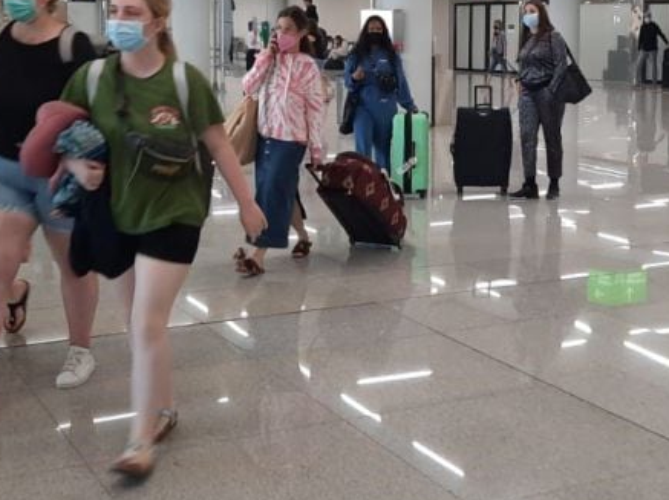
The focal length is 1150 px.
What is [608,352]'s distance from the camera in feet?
17.9

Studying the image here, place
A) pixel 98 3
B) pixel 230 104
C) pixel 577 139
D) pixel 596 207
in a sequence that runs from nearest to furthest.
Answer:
pixel 596 207
pixel 577 139
pixel 230 104
pixel 98 3

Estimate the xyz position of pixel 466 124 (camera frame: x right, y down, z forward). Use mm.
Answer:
(1229, -1170, 10596)

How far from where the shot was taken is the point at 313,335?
5.84 meters

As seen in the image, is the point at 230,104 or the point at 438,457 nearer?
the point at 438,457

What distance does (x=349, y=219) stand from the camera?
786 cm

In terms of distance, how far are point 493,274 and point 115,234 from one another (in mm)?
3485

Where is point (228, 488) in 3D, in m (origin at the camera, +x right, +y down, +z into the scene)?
(-0.34, 0.78, 3.96)

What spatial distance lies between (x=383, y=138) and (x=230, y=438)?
5740 mm

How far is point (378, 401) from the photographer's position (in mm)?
4808

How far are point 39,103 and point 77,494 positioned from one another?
4.90ft

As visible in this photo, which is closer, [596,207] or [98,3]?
[596,207]

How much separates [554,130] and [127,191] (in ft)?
22.7

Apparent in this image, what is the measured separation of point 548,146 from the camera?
10.4m

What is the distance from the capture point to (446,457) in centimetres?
418

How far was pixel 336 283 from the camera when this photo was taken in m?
7.05

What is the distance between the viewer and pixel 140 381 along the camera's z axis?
4102 mm

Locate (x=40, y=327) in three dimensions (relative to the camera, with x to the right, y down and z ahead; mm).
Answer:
(-1490, 385, 6102)

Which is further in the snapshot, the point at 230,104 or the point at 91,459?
the point at 230,104

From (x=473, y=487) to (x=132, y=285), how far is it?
153 cm

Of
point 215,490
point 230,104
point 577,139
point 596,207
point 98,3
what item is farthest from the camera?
point 98,3

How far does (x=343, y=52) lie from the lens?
28.6 metres

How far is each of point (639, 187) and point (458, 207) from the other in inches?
89.4
